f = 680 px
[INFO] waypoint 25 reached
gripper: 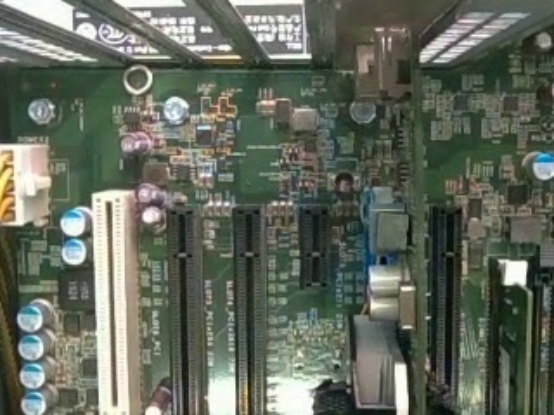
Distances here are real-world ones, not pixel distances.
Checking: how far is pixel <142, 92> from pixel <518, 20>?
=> In the real scene, pixel <142, 92> and pixel <518, 20> are separated by 127 millimetres, point to point.
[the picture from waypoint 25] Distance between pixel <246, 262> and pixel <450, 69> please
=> The actual distance between pixel <246, 262> and pixel <450, 69> is close to 88 millimetres.
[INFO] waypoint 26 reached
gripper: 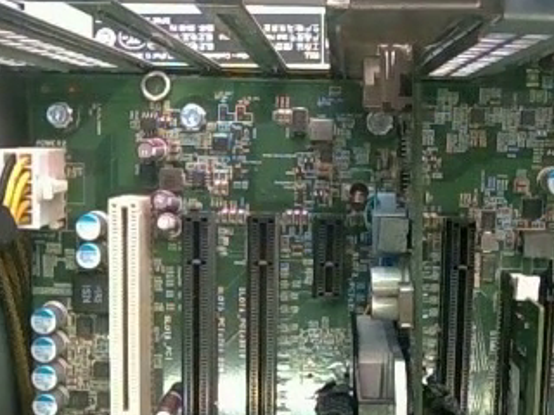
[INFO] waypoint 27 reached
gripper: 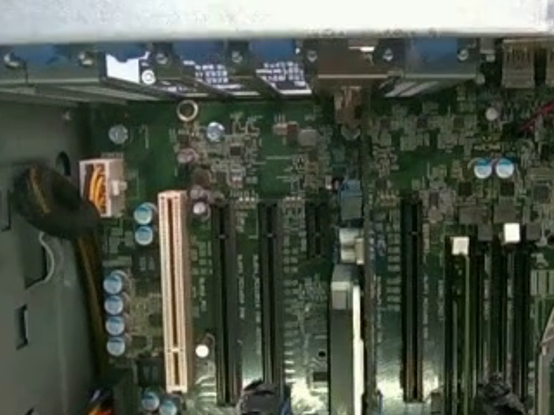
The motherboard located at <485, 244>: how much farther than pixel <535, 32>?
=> The motherboard located at <485, 244> is farther from the camera than pixel <535, 32> by 139 millimetres.
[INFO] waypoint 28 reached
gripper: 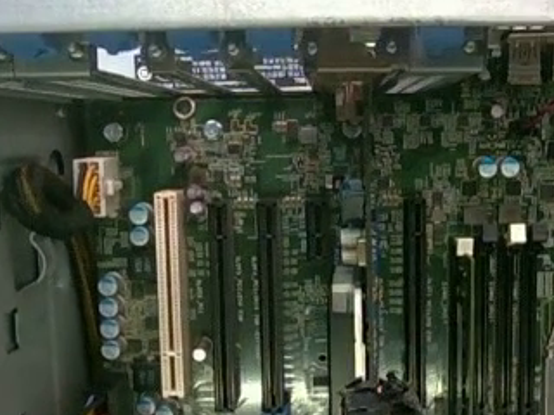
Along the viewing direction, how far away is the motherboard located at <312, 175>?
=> The motherboard located at <312, 175> sits 288 millimetres from the camera.
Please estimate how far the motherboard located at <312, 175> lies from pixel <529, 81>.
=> From the motherboard located at <312, 175> to pixel <529, 81> it is 96 millimetres.
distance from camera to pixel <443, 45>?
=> Along the camera's viewing axis, pixel <443, 45> is 166 millimetres out.
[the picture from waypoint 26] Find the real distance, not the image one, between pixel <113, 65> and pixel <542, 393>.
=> In the real scene, pixel <113, 65> and pixel <542, 393> are separated by 168 millimetres, point to point.
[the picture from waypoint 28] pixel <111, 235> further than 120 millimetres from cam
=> Yes.
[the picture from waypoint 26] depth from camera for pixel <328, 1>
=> The z-distance from the camera to pixel <328, 1> is 104 millimetres.
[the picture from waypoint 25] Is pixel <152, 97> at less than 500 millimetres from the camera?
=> Yes.
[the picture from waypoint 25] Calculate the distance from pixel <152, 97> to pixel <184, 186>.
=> The straight-line distance between pixel <152, 97> and pixel <184, 186> is 29 millimetres.
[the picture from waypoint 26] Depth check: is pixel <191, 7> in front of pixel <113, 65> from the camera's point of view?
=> Yes.
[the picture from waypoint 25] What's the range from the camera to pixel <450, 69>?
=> From where the picture was taken, pixel <450, 69> is about 209 millimetres away.
